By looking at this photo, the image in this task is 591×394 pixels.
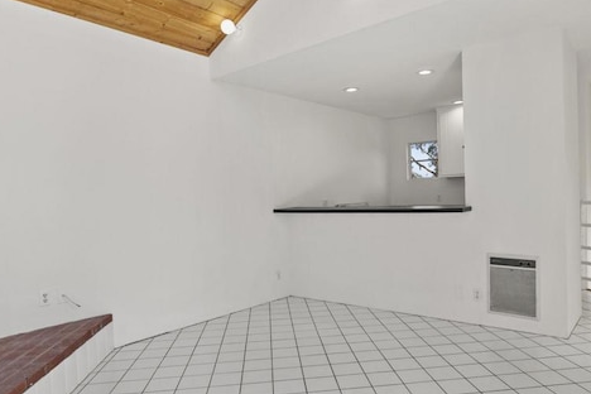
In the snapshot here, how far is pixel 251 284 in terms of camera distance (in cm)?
461

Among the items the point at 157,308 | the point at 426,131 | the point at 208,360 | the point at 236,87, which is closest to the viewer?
the point at 208,360

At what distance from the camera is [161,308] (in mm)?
3837

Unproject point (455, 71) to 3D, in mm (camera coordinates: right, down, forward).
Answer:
(1612, -1267, 4161)

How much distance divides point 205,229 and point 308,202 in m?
1.55

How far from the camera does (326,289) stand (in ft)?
15.4

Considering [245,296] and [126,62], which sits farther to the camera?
[245,296]

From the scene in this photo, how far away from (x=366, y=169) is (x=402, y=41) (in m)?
3.14

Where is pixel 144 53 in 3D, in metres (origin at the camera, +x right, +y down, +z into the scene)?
(-1.28, -1.23, 3.72)

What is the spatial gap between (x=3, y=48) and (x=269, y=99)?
2528 mm

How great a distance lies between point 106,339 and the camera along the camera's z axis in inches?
133

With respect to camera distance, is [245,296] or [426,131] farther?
[426,131]

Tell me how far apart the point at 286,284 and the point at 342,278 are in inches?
30.1

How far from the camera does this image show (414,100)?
214 inches

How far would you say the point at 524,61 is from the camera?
3.22 m

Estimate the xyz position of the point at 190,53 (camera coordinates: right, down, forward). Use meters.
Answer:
(-0.98, -1.35, 4.07)

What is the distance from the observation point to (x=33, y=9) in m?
3.09

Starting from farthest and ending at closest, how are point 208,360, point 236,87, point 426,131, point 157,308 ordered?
point 426,131
point 236,87
point 157,308
point 208,360

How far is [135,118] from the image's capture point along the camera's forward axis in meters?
3.65

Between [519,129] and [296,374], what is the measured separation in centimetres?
248

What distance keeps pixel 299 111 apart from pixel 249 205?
55.9 inches

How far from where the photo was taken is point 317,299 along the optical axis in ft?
15.7

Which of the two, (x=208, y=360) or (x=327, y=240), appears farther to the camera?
(x=327, y=240)
